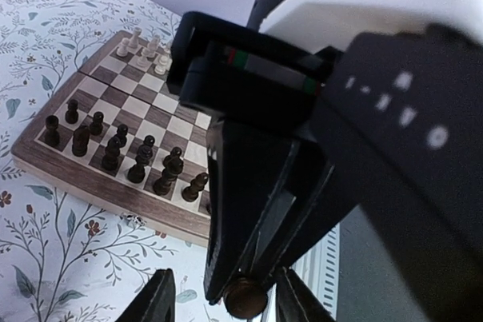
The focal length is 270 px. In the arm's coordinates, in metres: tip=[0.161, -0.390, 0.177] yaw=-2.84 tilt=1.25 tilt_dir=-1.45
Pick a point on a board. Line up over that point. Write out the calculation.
Board: at (132, 95)
Spot straight below the gripper: (225, 280)
Offset right in the image ~ -0.062 m
Offset up in the image ~ 0.245 m
Image right, in the arm's axes = (cos(yaw), sin(yaw)) = (cos(-2.84), sin(-2.84)) = (-0.955, -0.297)
Image up, in the arm's axes = (-sin(yaw), cos(yaw)) = (0.297, -0.955)
Move = offset right * image right + offset up * image up = -0.062 * (-0.955, -0.297) + 0.245 * (0.297, -0.955) = (0.132, -0.216) m
New position = tip + move = (0.161, -0.390) + (0.132, -0.216) = (0.293, -0.606) m
Length of the move = sqrt(0.132**2 + (-0.216)**2) = 0.253 m
Lined up before the move (within 0.02 m)? 0.253 >= 0.02, so no
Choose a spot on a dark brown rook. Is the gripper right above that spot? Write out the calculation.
Dark brown rook: at (81, 133)
Spot straight below the gripper: (225, 280)
Offset right in the image ~ -0.092 m
Offset up in the image ~ 0.136 m
Image right, in the arm's axes = (cos(yaw), sin(yaw)) = (cos(-2.84), sin(-2.84)) = (-0.955, -0.297)
Image up, in the arm's axes = (-sin(yaw), cos(yaw)) = (0.297, -0.955)
Move = offset right * image right + offset up * image up = -0.092 * (-0.955, -0.297) + 0.136 * (0.297, -0.955) = (0.128, -0.103) m
New position = tip + move = (0.161, -0.390) + (0.128, -0.103) = (0.289, -0.493) m
Length of the move = sqrt(0.128**2 + (-0.103)**2) = 0.164 m
Lined up (within 0.02 m)? 0.164 >= 0.02, so no
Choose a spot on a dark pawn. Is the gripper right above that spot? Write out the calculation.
Dark pawn: at (52, 137)
Spot straight below the gripper: (225, 280)
Offset right in the image ~ -0.124 m
Offset up in the image ~ 0.138 m
Image right, in the arm's axes = (cos(yaw), sin(yaw)) = (cos(-2.84), sin(-2.84)) = (-0.955, -0.297)
Image up, in the arm's axes = (-sin(yaw), cos(yaw)) = (0.297, -0.955)
Move = offset right * image right + offset up * image up = -0.124 * (-0.955, -0.297) + 0.138 * (0.297, -0.955) = (0.159, -0.095) m
New position = tip + move = (0.161, -0.390) + (0.159, -0.095) = (0.320, -0.485) m
Length of the move = sqrt(0.159**2 + (-0.095)**2) = 0.185 m
Lined up (within 0.02 m)? 0.185 >= 0.02, so no
